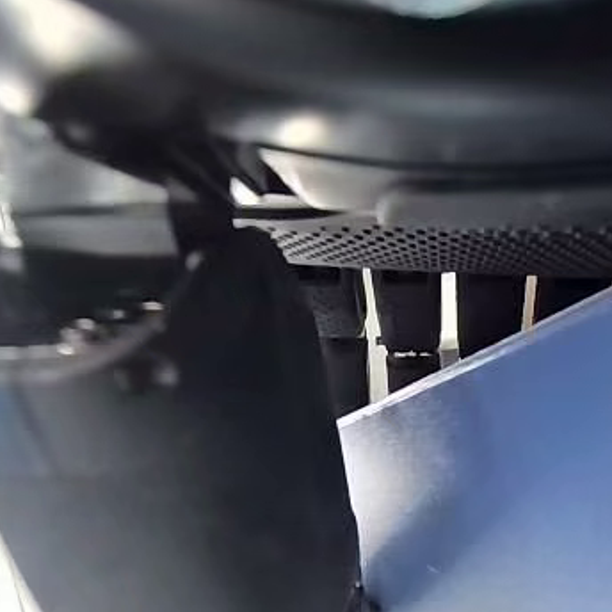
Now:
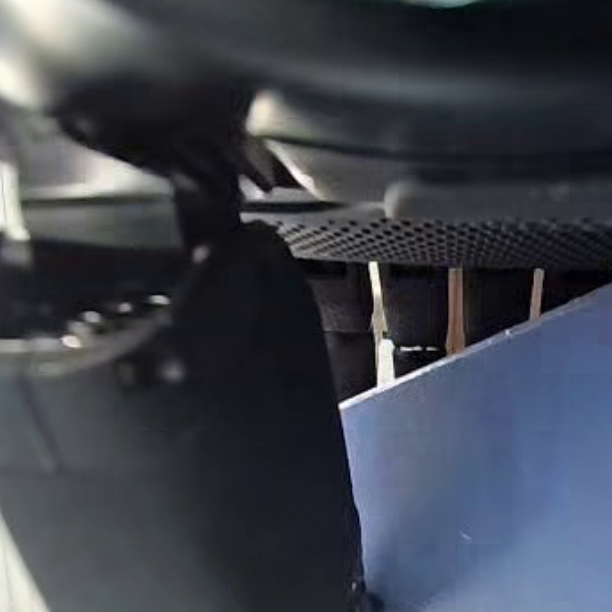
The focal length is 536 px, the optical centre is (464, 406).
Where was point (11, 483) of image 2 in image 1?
on the gripper
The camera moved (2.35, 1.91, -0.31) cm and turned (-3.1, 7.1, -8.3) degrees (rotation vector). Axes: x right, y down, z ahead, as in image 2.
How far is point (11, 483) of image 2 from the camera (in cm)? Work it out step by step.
In image 1: it moves with the camera, so can't triangulate
Depth by eye ≈ 3.8 cm
